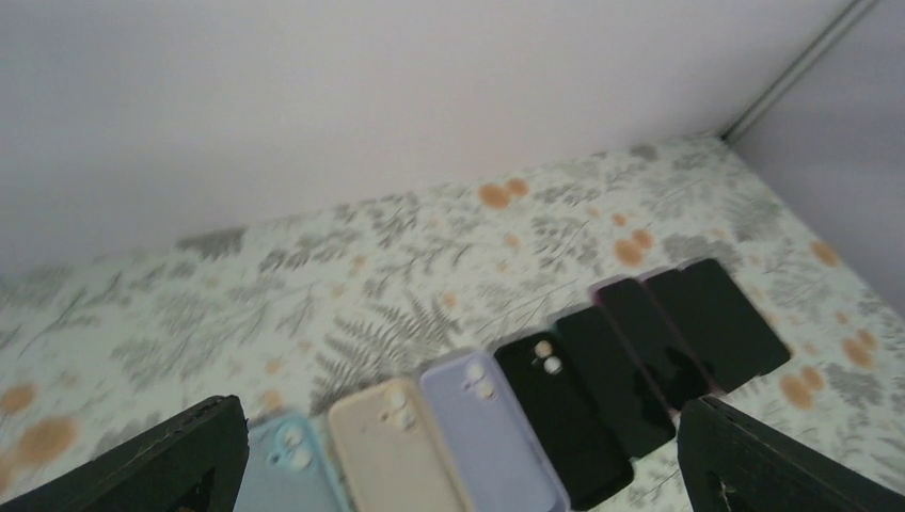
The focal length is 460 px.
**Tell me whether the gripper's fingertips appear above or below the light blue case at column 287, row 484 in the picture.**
The gripper's fingertips appear above the light blue case at column 287, row 484 in the picture.

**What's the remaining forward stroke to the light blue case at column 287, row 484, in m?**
Close to 0.157 m.

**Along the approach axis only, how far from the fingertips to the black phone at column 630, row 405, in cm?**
26.9 cm ahead.

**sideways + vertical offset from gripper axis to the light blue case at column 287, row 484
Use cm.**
You'd move 12.4 cm left and 21.9 cm down.

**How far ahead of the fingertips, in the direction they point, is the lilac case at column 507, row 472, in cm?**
19.4 cm or so.

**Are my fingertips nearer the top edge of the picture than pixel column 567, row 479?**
Yes.

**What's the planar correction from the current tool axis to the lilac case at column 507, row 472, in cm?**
It's 3.9 cm right and 24.8 cm down.

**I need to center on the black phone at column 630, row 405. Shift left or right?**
The black phone at column 630, row 405? right.

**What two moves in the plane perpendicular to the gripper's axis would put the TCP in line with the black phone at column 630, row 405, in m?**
Move 0.163 m right and 0.245 m down.

